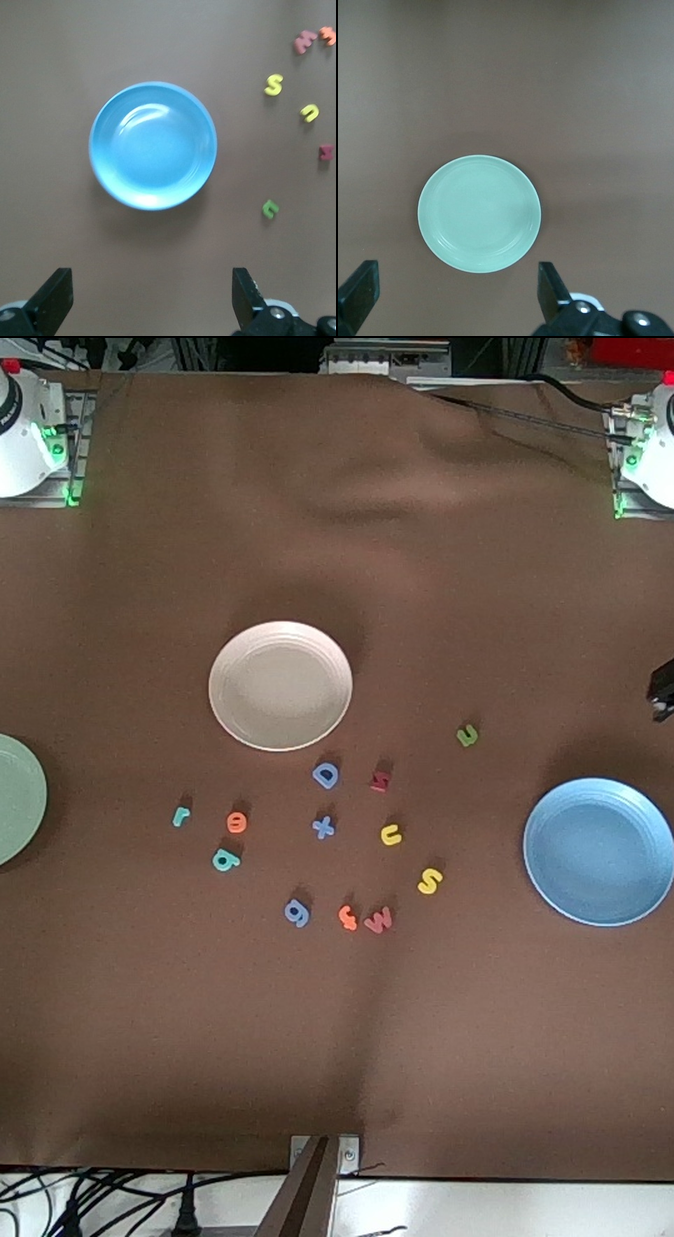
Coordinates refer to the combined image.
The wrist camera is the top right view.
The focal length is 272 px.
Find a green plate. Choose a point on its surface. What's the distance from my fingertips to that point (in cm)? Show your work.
Where the fingertips would meet: at (461, 267), depth ~ 16.4 cm
Green plate: at (478, 212), depth ~ 45.6 cm
Forward = object depth - fingertip depth = 45.6 - 16.4 = 29.2 cm
Right of the fingertips ~ 1.1 cm
Down from the fingertips ~ 1.3 cm
Straight-line distance = sqrt(forward**2 + right**2 + down**2) = sqrt(29.2**2 + 1.1**2 + 1.3**2) = 29.2 cm
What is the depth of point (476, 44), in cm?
42.1
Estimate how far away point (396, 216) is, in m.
0.472
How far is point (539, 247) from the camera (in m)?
0.464
